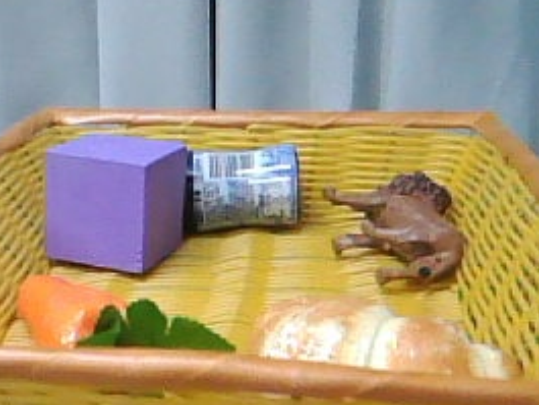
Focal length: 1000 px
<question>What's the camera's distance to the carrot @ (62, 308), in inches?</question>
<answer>About 15.3 in</answer>
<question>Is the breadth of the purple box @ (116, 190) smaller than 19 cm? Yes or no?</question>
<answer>Yes</answer>
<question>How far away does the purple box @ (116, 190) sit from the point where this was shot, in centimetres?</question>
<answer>About 51.4 cm</answer>
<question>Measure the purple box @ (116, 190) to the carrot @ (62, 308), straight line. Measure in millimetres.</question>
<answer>About 142 mm</answer>
